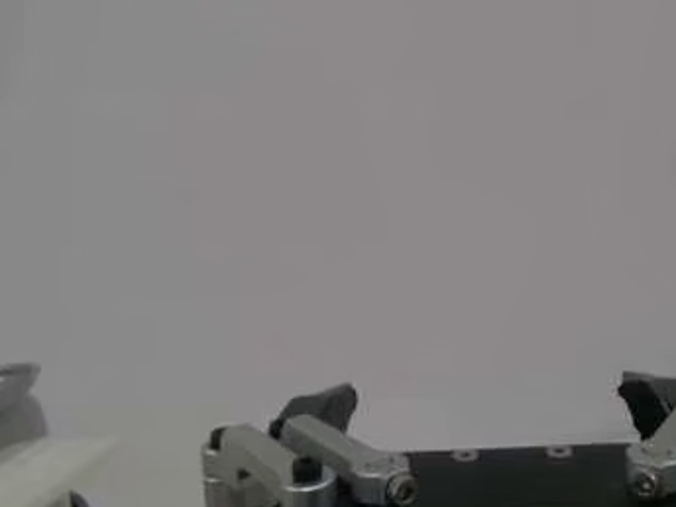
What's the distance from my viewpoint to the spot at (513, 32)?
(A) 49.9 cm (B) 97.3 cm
(A) 49.9 cm
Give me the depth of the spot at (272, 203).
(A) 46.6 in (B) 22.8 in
(B) 22.8 in
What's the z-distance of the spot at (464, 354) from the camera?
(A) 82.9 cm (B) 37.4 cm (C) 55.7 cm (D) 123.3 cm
(C) 55.7 cm
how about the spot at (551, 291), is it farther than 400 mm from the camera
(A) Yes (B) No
(A) Yes
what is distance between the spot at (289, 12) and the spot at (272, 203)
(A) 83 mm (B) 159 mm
(B) 159 mm
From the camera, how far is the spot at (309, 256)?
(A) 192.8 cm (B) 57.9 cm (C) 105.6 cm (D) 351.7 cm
(B) 57.9 cm
